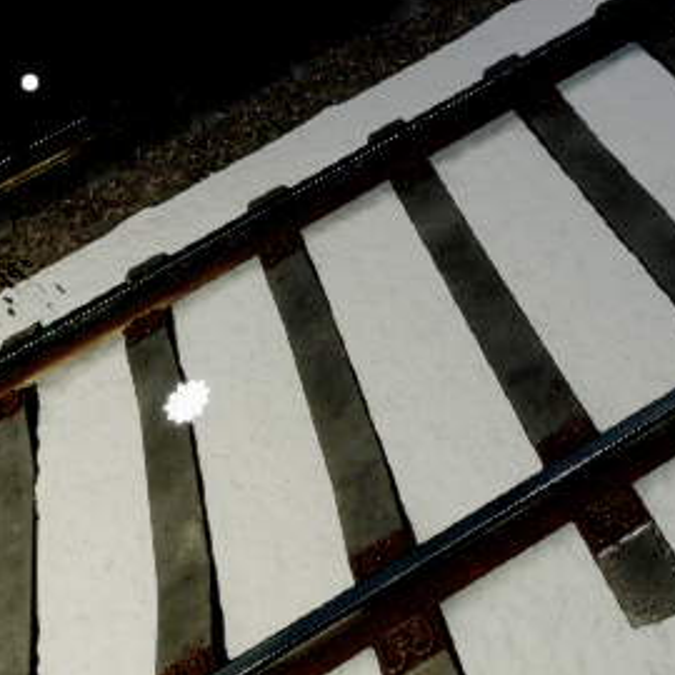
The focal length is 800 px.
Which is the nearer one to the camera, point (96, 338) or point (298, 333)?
point (298, 333)

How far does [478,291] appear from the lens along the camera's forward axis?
350 centimetres

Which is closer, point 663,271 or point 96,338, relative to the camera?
point 663,271

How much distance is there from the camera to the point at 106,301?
4305 millimetres

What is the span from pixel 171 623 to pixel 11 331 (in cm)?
243

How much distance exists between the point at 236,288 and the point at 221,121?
1.72 meters

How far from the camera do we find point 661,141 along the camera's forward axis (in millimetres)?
3522

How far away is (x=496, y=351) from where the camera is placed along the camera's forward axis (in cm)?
328

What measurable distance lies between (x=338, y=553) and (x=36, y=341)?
6.67ft

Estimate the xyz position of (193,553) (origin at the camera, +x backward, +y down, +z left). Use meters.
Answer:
(-3.48, 0.81, 0.51)

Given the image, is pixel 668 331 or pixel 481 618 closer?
pixel 481 618

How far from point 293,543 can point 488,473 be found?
0.80 meters

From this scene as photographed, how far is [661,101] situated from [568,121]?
1.56 ft

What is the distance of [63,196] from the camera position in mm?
5789

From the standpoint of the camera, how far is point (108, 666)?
341cm

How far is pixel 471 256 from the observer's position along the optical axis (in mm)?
3638

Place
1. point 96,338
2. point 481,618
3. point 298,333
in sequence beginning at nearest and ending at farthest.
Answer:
point 481,618 → point 298,333 → point 96,338

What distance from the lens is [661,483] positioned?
2658 mm

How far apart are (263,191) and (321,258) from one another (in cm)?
88

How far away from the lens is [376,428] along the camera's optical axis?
3.42 m

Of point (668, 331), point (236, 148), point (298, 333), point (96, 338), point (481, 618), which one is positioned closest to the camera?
point (481, 618)

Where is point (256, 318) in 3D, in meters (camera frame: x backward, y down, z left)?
(-4.11, -0.12, 0.36)

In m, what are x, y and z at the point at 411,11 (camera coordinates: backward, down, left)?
(-5.24, -2.24, -0.50)
